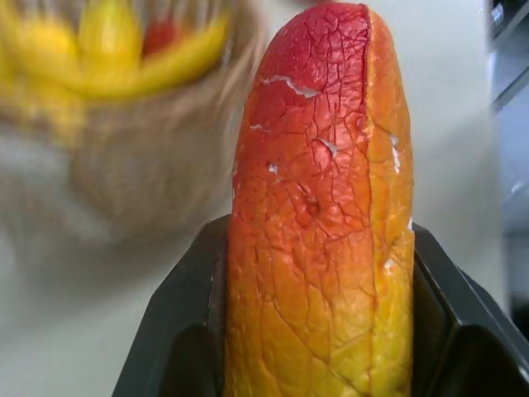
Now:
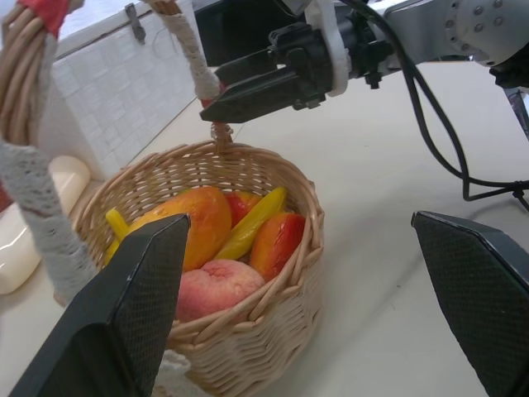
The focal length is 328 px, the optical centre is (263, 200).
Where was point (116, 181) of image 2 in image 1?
out of view
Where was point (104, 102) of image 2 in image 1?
out of view
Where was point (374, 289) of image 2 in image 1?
hidden
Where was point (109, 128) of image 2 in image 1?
out of view
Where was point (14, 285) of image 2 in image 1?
out of view
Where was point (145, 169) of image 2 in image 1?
out of view
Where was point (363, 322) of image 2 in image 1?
hidden
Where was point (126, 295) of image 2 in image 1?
on the gripper
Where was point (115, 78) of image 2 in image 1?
out of view
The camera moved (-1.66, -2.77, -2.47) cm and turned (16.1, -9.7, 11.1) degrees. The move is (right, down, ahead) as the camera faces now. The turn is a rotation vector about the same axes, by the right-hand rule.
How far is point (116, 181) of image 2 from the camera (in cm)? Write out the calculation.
In image 1: out of view, so can't triangulate
Depth by eye ≈ 31.2 cm
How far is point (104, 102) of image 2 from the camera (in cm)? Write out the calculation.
In image 1: out of view, so can't triangulate
Depth by eye ≈ 48.0 cm
